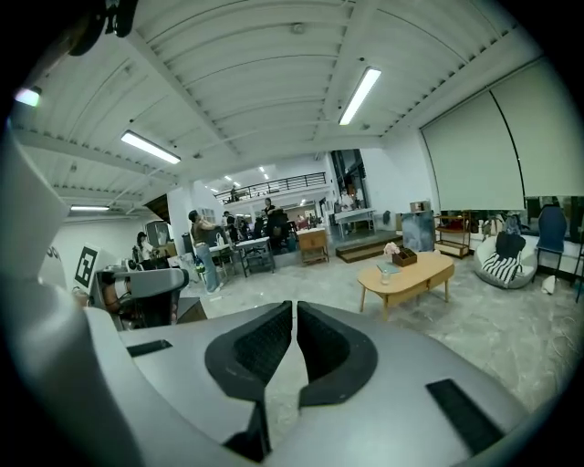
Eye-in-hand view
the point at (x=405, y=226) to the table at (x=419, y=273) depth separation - 166 cm
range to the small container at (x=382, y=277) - 95 cm
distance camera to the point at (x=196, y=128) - 171 cm
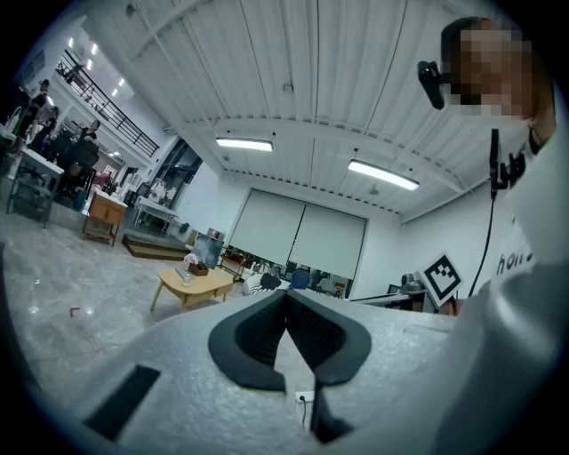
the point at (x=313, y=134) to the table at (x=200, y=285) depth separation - 60 cm
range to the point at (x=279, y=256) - 348 cm
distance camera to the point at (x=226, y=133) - 241 cm
